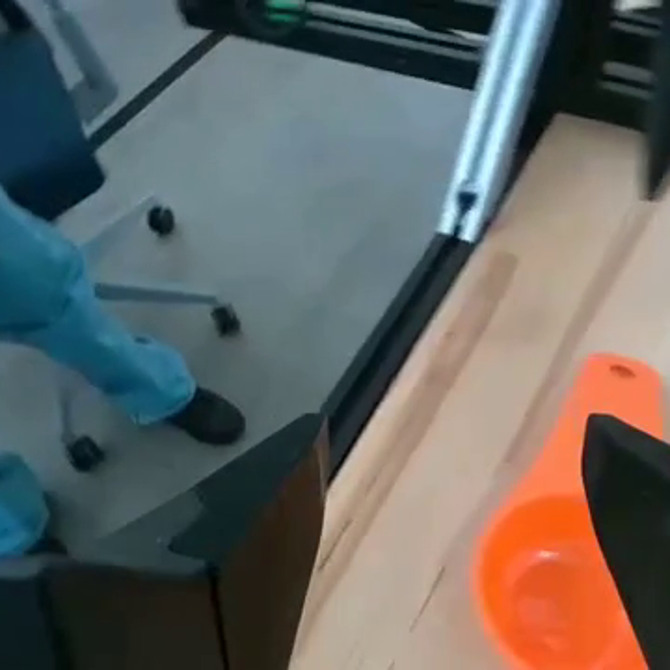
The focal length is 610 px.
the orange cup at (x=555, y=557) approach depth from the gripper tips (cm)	6.2
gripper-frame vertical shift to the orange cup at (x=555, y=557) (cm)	8.1 down
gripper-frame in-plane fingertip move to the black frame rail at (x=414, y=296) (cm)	0.6 left / 2.7 down
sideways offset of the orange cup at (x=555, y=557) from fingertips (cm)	3.9 right
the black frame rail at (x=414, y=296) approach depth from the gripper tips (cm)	17.5
